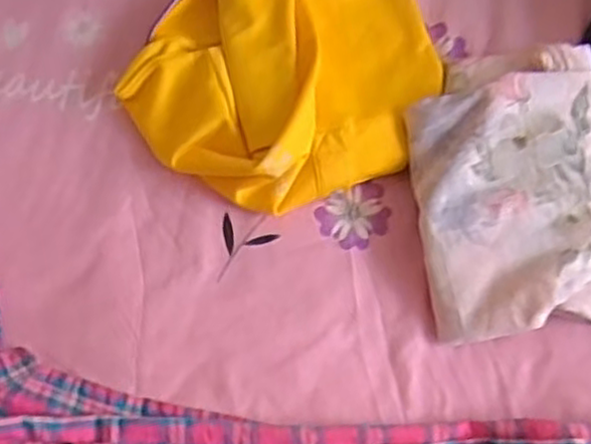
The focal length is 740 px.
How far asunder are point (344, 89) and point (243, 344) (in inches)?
8.67

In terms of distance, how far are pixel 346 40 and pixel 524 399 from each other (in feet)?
1.054

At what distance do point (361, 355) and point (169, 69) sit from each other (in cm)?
27.5

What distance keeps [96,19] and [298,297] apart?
299 millimetres

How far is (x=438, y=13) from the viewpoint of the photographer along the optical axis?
2.188ft

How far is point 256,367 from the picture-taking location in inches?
21.91

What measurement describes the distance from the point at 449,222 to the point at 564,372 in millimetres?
144

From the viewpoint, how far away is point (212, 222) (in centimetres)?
59.0

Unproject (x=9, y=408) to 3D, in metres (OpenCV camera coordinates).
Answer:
(-0.214, 0.139, 0.541)

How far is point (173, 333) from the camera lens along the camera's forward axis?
56.3 centimetres

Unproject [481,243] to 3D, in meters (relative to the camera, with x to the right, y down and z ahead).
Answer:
(0.142, 0.017, 0.572)

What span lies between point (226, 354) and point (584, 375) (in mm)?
273

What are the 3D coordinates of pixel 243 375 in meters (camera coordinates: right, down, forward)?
(-0.040, 0.116, 0.554)

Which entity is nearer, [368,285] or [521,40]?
[368,285]

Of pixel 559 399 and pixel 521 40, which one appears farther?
pixel 521 40

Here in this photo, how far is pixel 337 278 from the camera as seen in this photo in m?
0.585

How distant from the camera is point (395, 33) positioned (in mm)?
642

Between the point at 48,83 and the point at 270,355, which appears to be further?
the point at 48,83

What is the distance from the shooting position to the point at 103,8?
0.646m

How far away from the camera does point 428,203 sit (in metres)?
0.578

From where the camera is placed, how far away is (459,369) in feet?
1.885
